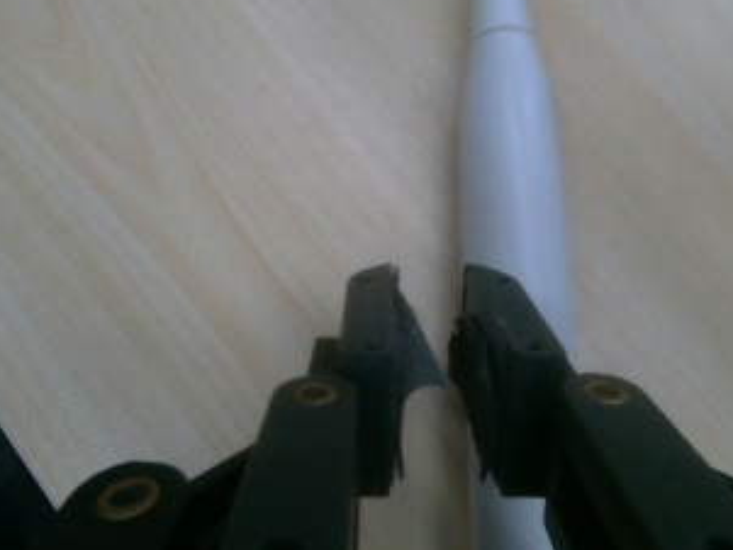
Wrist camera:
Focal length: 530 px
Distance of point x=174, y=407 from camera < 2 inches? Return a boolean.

False

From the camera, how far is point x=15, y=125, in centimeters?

About 13.5 centimeters.

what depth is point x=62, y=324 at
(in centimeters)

About 12.6 centimeters.

